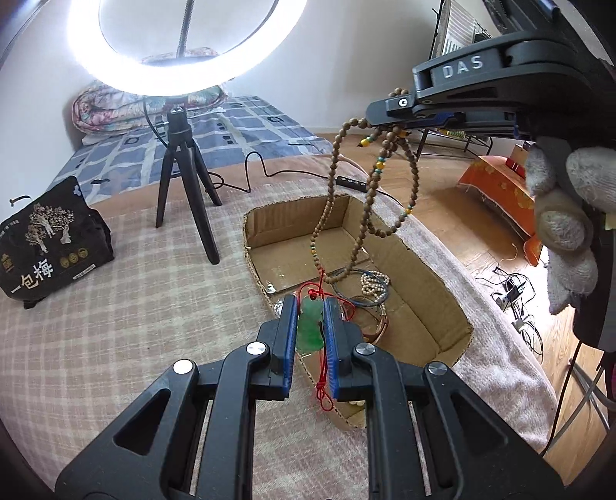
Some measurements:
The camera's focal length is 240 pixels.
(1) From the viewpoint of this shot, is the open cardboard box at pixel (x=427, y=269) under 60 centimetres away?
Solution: Yes
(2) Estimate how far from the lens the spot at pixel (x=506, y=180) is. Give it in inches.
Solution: 41.7 inches
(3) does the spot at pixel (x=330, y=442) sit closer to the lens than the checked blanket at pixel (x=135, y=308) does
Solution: Yes
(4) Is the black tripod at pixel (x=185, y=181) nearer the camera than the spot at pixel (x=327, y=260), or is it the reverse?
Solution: The black tripod at pixel (x=185, y=181)
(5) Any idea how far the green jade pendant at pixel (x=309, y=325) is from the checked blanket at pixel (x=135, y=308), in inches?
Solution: 9.6 inches
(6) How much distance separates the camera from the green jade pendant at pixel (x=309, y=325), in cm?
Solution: 11.4 centimetres
